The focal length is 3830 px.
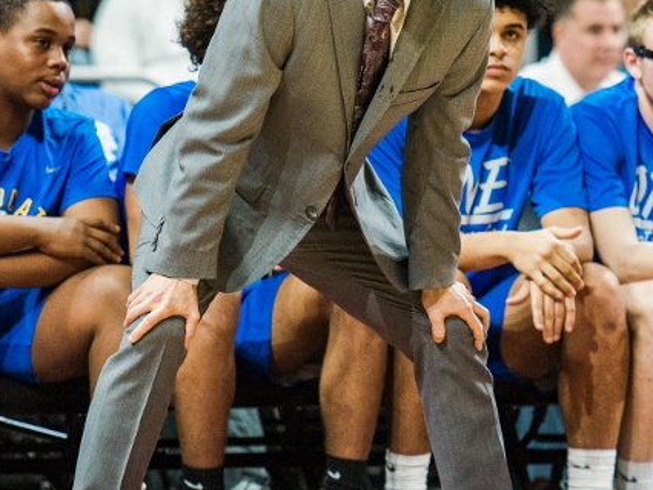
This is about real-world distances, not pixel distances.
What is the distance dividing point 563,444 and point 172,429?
1288mm

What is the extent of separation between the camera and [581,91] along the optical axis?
531 inches

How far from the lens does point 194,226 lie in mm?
7428

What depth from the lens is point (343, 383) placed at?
9278 mm

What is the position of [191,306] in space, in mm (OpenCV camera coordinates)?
(-263, 120, 7478)

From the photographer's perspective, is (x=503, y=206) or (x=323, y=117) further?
(x=503, y=206)

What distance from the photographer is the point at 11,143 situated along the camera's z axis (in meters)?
9.77

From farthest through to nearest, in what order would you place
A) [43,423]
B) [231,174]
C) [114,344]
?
[43,423], [114,344], [231,174]

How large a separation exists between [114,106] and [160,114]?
2.50 metres

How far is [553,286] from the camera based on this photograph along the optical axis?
850cm

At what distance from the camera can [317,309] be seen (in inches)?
375

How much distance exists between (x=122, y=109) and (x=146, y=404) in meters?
4.69

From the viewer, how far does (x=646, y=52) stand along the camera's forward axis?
33.1 ft

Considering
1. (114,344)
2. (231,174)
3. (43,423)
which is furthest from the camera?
(43,423)

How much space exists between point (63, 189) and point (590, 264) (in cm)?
137

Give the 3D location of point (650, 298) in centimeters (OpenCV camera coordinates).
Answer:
(81, 13, 952)

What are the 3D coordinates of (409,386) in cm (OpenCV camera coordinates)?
(20, 35, 939)

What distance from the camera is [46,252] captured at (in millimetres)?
9406

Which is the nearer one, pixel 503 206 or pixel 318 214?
pixel 318 214

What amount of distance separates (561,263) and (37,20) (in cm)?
170

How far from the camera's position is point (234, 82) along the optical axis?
24.2ft

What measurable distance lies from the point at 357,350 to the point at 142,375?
6.02ft
